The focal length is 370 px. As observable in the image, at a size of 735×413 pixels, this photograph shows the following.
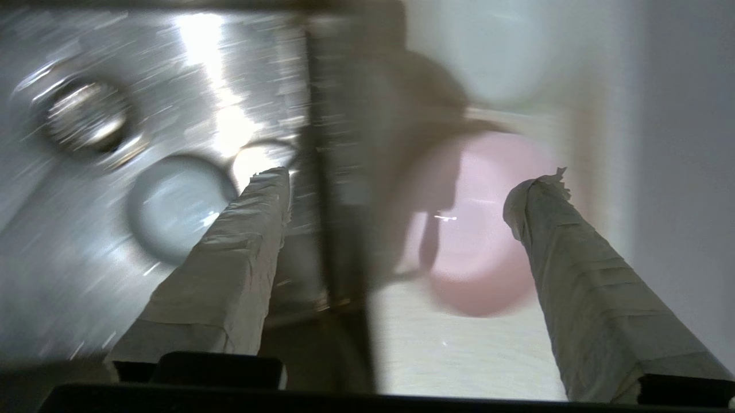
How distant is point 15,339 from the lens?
0.408 meters

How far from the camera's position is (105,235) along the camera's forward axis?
418mm

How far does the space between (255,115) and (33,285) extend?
31.2cm

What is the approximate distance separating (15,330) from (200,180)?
0.261 m

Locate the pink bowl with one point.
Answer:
[483, 246]

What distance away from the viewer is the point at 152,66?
40.4 cm

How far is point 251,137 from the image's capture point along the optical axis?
17.17 inches

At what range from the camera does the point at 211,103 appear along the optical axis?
42.3cm

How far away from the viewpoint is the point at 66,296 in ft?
1.366

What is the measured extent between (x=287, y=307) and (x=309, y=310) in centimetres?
2.7

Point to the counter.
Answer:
(459,355)

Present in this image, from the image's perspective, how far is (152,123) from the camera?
0.413m

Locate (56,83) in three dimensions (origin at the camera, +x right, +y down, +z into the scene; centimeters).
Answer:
(-33.2, -13.1, 38.6)

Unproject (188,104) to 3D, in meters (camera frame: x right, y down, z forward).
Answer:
(-0.207, -0.118, 0.418)

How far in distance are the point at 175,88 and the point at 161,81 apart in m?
0.016

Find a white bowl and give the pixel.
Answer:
(500, 52)

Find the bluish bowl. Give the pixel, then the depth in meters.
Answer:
(173, 207), 0.426 meters

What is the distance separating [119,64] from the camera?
396mm
